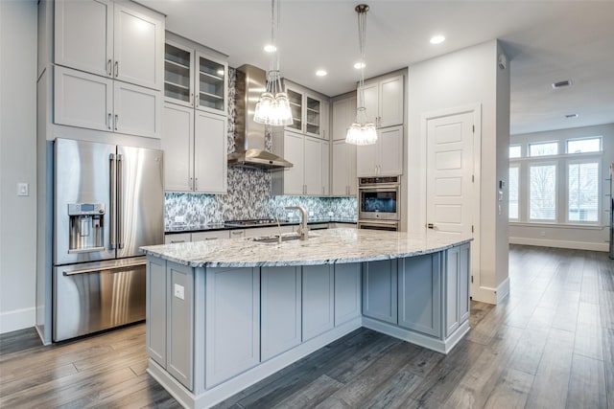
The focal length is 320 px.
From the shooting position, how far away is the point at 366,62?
4.41 meters

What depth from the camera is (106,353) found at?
8.23ft

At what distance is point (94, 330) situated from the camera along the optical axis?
281 cm

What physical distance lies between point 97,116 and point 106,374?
2.13 meters

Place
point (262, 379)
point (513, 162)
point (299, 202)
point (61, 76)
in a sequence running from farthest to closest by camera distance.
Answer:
point (513, 162) → point (299, 202) → point (61, 76) → point (262, 379)

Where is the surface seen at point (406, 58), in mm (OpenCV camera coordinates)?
(1332, -1956, 4262)

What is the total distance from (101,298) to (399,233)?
2.86 metres

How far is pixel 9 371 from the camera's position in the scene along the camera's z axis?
224cm

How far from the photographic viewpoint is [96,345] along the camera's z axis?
2658 millimetres

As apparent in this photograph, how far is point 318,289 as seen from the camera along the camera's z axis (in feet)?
8.31

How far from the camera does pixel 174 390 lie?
6.42 ft

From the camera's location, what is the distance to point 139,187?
306 centimetres

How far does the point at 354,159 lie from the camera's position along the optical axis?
17.7 feet

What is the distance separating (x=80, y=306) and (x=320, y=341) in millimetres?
2087

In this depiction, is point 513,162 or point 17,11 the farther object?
point 513,162

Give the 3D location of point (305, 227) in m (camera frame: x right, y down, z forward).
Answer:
(-0.01, 0.19, 2.57)

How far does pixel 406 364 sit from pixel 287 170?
3357 millimetres

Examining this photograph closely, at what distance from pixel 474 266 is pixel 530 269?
2.61 meters

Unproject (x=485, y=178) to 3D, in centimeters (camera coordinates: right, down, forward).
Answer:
(213, -31, 379)

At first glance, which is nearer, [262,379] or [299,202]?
[262,379]

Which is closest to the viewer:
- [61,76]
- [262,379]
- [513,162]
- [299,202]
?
[262,379]

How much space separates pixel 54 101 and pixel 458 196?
432 cm
